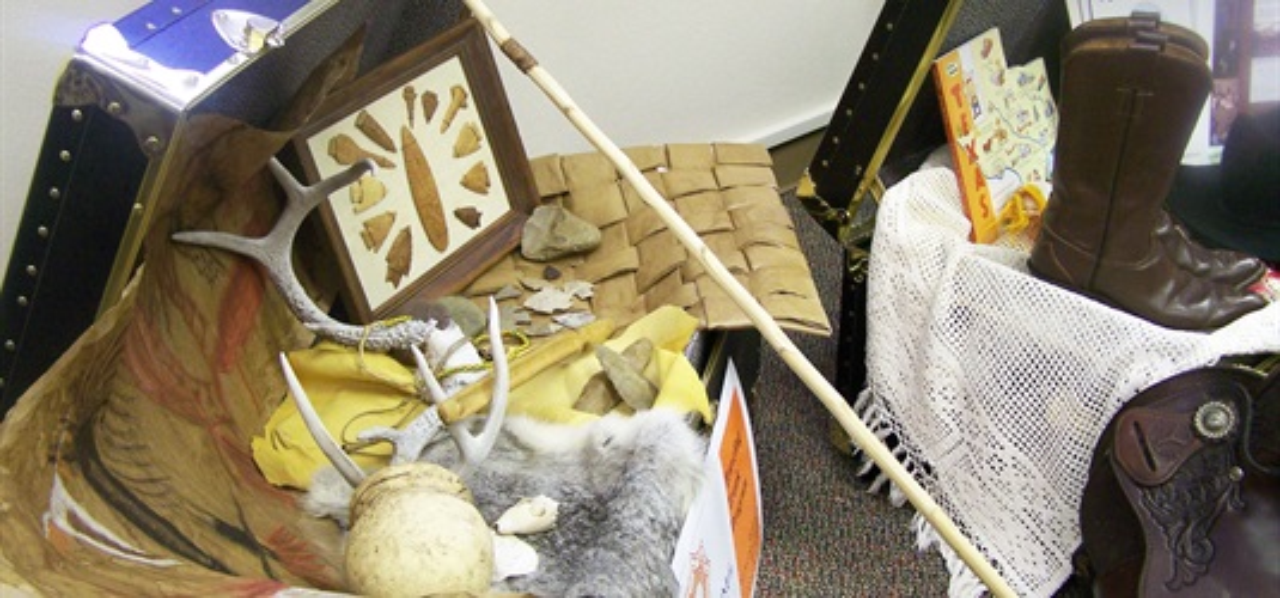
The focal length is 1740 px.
The range from the camera to the woven cane mat at (656, 254) is 1.94 m.
Seen from the camera, the leather cowboy boot at (1128, 182) lies at a depth of 1.87 m.
From where the picture was taken, the deer antler at (285, 273) is about 1.75 m away.
Measured from the camera, the yellow cloth at (395, 398) is 1.76 m away.
